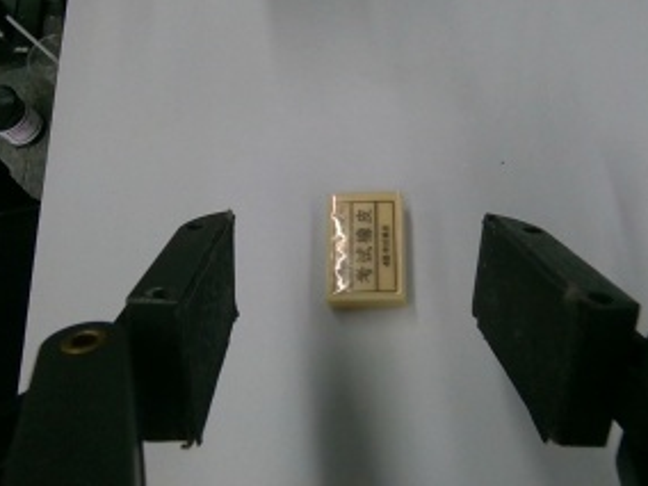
**I'm curious how long the small cream eraser located at (366, 220) is. A rough figure will do. Tell me briefly.**
I'd guess 3 centimetres.

**Quick one: depth of the small cream eraser located at (366, 220)? A rough figure will do. Tell me briefly.**
About 15 centimetres.

**Could a parallel gripper set to 4 centimetres close around the small cream eraser located at (366, 220)? True or false?**
True.

